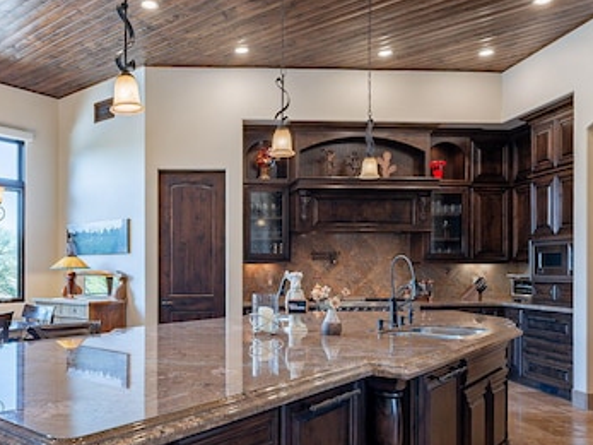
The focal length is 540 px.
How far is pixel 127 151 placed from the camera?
6169 millimetres

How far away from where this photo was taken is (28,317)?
15.3 ft

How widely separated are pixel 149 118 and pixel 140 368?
463 cm

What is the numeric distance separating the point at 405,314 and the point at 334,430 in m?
1.55

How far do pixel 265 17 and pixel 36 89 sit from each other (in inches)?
136

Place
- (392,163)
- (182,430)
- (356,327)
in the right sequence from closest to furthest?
1. (182,430)
2. (356,327)
3. (392,163)

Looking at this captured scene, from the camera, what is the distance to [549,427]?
15.7 ft

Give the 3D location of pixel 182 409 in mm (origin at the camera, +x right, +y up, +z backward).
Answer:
(-299, -489, -1347)

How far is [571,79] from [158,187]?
432cm

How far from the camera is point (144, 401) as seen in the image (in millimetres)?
1413

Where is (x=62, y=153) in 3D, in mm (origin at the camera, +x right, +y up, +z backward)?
(-3165, 945, -6951)

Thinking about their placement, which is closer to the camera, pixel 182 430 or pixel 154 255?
pixel 182 430

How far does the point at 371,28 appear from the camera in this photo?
5.52m

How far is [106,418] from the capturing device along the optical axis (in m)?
1.23

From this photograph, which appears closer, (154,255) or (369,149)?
(369,149)

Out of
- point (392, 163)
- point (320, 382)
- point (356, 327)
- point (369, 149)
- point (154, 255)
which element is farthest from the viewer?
point (392, 163)

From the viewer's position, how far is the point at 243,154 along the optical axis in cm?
644

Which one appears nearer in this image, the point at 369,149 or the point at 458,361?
the point at 458,361

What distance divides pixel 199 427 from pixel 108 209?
17.7 feet

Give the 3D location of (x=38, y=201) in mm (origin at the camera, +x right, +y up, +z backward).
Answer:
(-3412, 296, -6708)

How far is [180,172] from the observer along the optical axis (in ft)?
20.0

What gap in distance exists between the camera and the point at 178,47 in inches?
223

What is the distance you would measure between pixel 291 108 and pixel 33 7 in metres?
2.95
